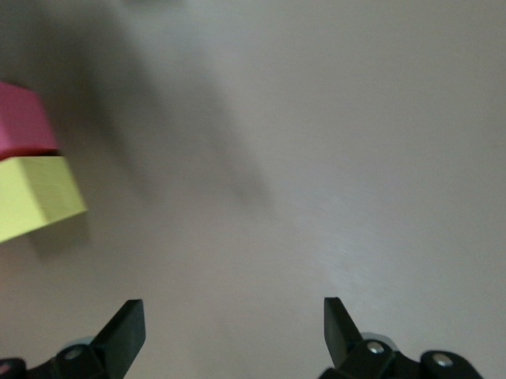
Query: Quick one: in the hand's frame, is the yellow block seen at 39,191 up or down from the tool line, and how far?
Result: Up 4.8 centimetres
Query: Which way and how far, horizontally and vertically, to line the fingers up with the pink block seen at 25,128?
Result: Left 18.8 centimetres, up 10.2 centimetres
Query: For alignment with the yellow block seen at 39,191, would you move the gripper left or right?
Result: Left
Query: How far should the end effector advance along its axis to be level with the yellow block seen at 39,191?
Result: Around 9.8 centimetres
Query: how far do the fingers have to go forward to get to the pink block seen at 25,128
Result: Around 11.4 centimetres
